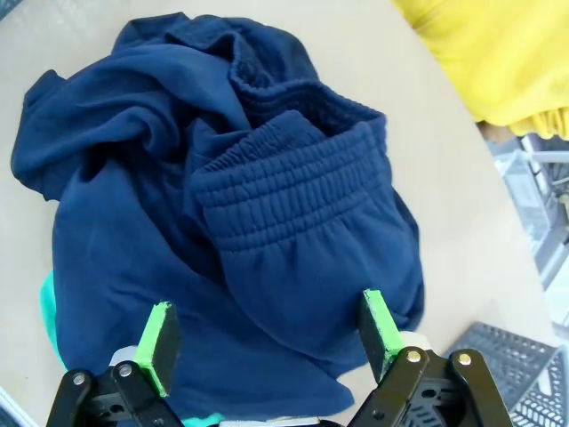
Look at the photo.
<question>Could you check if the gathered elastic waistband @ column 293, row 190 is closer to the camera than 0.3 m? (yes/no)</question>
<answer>Yes</answer>
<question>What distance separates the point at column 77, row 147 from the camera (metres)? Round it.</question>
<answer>About 0.14 m</answer>
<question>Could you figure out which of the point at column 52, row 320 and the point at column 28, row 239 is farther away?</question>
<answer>The point at column 28, row 239</answer>
